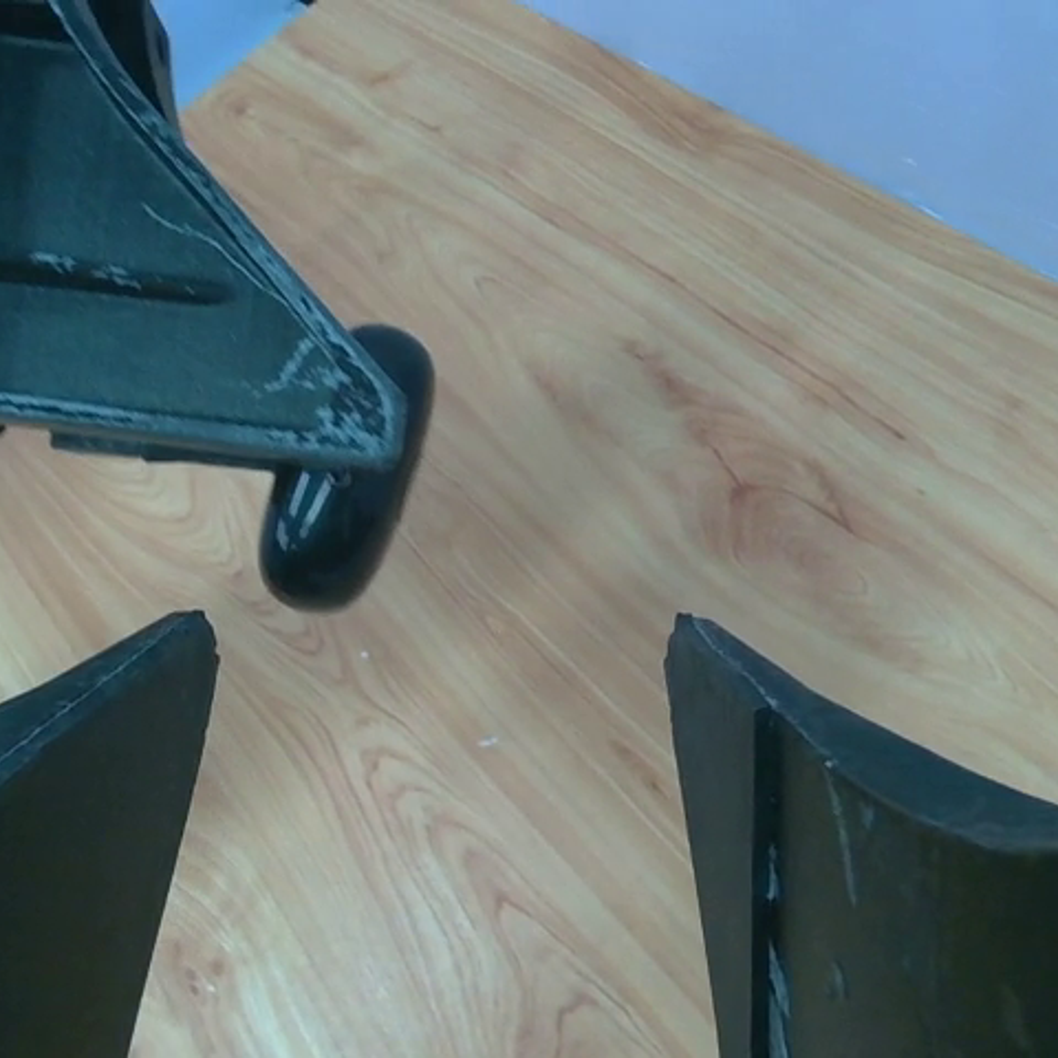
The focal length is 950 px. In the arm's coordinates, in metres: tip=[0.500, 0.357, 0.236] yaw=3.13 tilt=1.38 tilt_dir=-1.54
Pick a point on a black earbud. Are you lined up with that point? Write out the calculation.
Black earbud: pixel (336, 508)
Going straight down, the gripper lands at: (590, 857)
Gap right in the picture ≈ -0.014 m
Gap up in the picture ≈ 0.021 m
Picture right, in the arm's axes = (cos(yaw), sin(yaw)) = (cos(3.13), sin(3.13)) = (-1.000, 0.012)
Picture up, in the arm's axes = (-sin(yaw), cos(yaw)) = (-0.012, -1.000)
Move = gap right × picture right + gap up × picture up = -0.014 × (-1.000, 0.012) + 0.021 × (-0.012, -1.000) = (0.014, -0.021) m
Goal = tip + move = (0.500, 0.357) + (0.014, -0.021) = (0.514, 0.336) m
Distance to move = √(0.014² + (-0.021)²) = 0.025 m
Lined up (within 0.02 m)? 0.025 ≥ 0.02, so no
